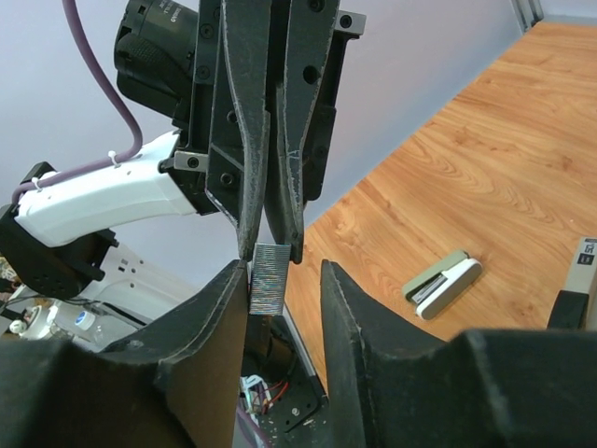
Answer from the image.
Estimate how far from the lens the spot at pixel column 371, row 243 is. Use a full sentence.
Seen from the camera, the spot at pixel column 371, row 243 lies at a depth of 0.698 metres.
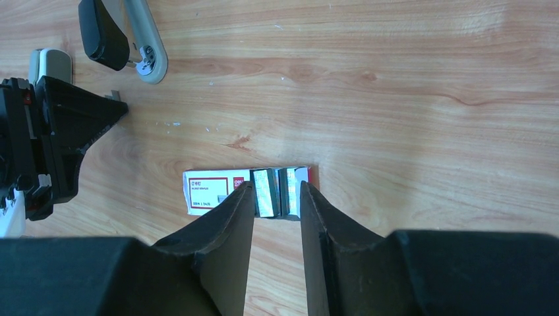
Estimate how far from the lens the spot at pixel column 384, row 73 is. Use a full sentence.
Seen from the camera, the spot at pixel column 384, row 73 lies at a depth of 0.183 metres.
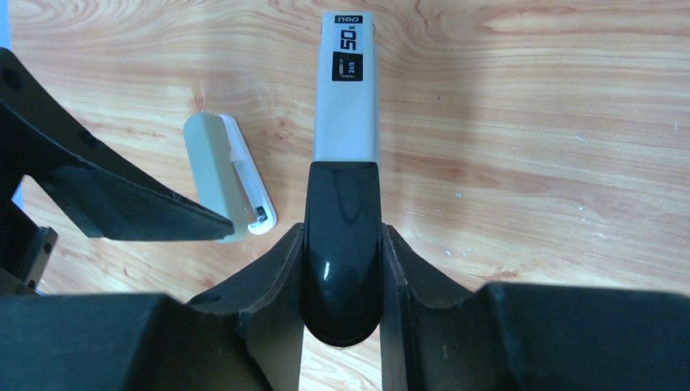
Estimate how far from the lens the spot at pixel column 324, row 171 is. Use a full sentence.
Seen from the camera, the spot at pixel column 324, row 171 lies at a depth of 0.127 metres.
